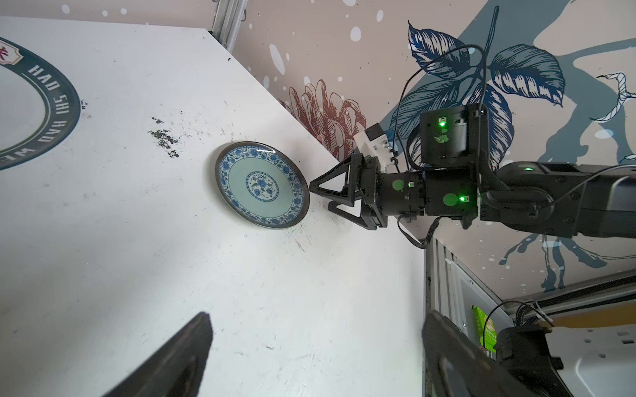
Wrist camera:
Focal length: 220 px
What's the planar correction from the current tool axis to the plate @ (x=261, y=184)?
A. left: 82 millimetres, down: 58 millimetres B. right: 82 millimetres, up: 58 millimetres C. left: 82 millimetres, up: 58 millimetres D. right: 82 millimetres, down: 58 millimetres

A

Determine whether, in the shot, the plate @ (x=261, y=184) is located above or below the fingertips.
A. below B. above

B

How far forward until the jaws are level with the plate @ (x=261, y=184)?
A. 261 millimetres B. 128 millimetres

A

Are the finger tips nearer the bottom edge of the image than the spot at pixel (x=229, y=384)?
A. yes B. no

B

